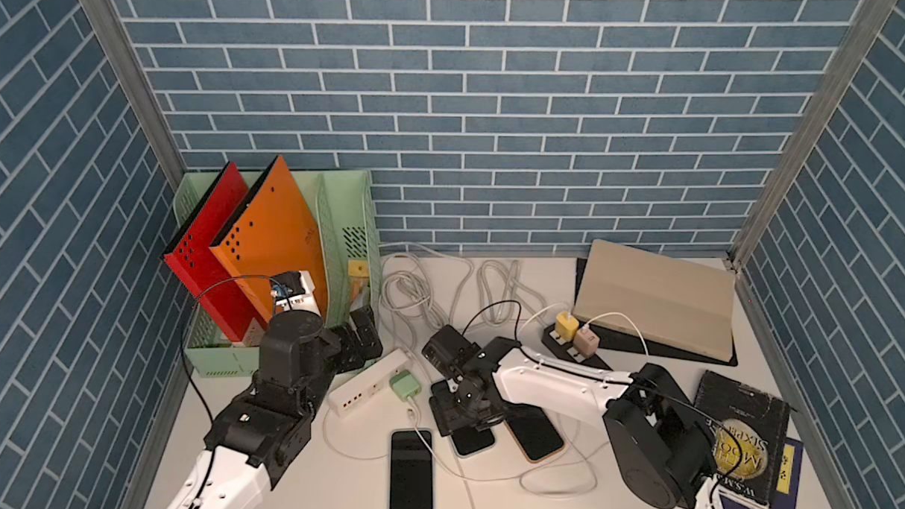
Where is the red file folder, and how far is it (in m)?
(190, 252), 0.842 m
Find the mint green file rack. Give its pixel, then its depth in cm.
(194, 188), 100.3 cm
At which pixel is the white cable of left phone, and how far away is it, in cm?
(467, 484), 90.5 cm
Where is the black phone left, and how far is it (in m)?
(411, 459), 0.916 m
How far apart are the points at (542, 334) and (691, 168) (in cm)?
45.2
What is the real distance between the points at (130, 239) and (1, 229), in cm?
27.3
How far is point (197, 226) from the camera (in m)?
0.843
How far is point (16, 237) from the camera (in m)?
0.689
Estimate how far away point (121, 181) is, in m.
0.930
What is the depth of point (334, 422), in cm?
97.4
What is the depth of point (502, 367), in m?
0.695
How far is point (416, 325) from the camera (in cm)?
111.2
